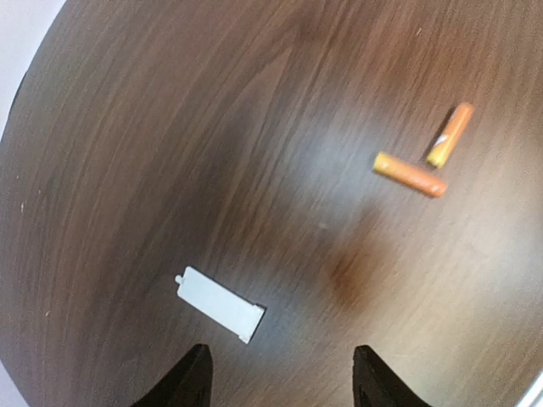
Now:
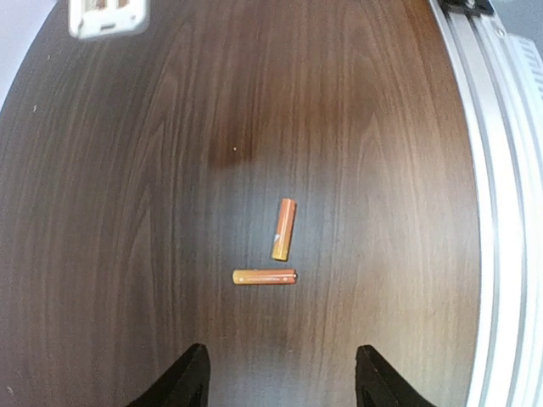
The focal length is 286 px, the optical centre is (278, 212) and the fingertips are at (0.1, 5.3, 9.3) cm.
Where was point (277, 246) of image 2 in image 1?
[441, 149]
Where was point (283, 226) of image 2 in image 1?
[454, 131]
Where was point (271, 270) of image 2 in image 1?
[421, 172]
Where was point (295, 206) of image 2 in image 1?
[471, 114]
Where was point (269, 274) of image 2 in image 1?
[418, 174]
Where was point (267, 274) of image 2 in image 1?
[416, 174]
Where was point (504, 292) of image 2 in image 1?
out of view
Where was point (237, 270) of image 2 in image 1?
[383, 151]
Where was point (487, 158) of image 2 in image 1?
out of view
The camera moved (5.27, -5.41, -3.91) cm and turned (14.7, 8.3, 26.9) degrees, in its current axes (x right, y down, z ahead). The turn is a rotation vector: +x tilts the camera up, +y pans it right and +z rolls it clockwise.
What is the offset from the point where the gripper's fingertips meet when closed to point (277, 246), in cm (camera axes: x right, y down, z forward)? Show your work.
Match in image 1: (441, 149)
Lens distortion: too large to triangulate
Depth ≈ 19.7 cm
Right of the camera = (x - centre x) × depth / focal length = (277 - 278) × 19.7 / 286 = -0.1 cm
Down from the camera = (y - centre y) × depth / focal length = (246 - 212) × 19.7 / 286 = 2.3 cm
Offset = (right, down, depth) - fingertips = (-0.1, 2.3, 19.7) - (0.1, 5.3, 9.3) = (-0.2, -3.0, 10.4) cm
Between the fingers? no
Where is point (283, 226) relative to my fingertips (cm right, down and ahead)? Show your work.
Match in image 1: (454, 131)
Lens distortion: too large to triangulate
Depth ≈ 19.9 cm
Right of the camera = (x - centre x) × depth / focal length = (283 - 278) × 19.9 / 286 = 0.3 cm
Down from the camera = (y - centre y) × depth / focal length = (226 - 212) × 19.9 / 286 = 1.0 cm
Offset = (right, down, depth) - fingertips = (0.3, 1.0, 19.9) - (0.1, 5.3, 9.3) = (0.2, -4.3, 10.6) cm
Between the fingers? no
